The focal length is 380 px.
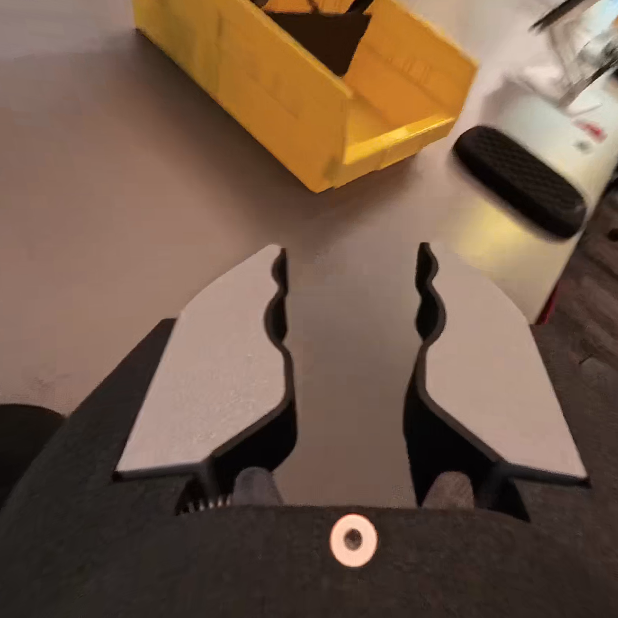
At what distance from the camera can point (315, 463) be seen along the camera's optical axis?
219 mm

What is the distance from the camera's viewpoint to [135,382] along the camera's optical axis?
8.2 centimetres

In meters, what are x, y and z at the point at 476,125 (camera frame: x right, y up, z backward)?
(0.224, 0.244, -0.458)

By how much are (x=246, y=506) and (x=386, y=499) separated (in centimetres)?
18.6

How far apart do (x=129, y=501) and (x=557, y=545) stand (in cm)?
6.0

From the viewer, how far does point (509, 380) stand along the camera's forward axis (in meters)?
0.07

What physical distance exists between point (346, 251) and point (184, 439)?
25.0 cm

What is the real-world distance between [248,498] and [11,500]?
0.04m

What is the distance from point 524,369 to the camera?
76 millimetres

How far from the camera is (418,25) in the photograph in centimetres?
36.2

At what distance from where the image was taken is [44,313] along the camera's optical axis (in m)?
0.22

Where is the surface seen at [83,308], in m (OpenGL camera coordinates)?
(-0.121, 0.003, -0.229)

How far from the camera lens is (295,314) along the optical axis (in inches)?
10.35

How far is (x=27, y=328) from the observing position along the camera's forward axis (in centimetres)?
21.7

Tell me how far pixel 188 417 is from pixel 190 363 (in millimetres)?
14

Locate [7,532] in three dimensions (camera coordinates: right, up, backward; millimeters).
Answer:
(-41, -30, -62)

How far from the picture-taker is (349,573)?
5.0 cm

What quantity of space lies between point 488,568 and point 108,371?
209mm
